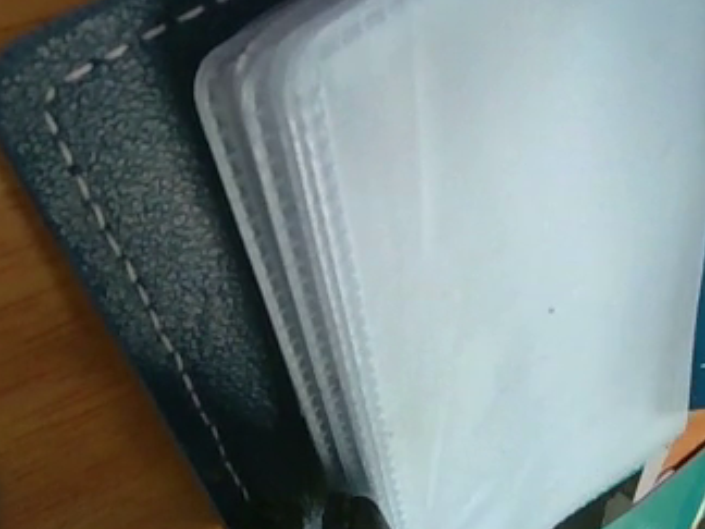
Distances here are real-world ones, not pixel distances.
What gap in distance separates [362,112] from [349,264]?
0.013 meters

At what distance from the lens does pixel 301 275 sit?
7.0cm

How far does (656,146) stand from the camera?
0.296 feet

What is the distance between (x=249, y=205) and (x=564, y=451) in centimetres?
6.8

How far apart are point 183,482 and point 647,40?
0.064 meters

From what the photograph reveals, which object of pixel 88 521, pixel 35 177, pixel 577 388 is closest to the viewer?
pixel 35 177

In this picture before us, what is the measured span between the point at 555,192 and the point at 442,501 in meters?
0.040

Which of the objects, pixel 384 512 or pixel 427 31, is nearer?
pixel 427 31

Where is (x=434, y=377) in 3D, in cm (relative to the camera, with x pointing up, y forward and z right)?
(-1.1, 8.7, 0.8)

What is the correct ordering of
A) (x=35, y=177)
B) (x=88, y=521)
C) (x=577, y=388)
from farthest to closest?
(x=577, y=388) > (x=88, y=521) > (x=35, y=177)

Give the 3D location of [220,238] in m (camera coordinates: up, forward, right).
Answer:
(0.002, 0.070, -0.011)

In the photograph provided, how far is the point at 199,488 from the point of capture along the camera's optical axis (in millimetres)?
93

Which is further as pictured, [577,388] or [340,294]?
[577,388]

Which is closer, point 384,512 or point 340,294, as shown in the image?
point 340,294

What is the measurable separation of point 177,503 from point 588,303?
5.1cm

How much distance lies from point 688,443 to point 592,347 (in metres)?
0.091

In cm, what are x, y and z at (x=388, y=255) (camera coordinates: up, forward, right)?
(0.1, 7.3, 0.3)

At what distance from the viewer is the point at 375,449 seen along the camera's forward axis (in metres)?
0.087

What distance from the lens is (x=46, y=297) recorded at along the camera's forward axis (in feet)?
0.224

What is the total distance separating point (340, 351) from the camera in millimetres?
75

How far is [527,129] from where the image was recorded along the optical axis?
0.076 m

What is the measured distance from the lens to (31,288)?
0.067 meters

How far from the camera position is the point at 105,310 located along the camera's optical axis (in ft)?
0.227
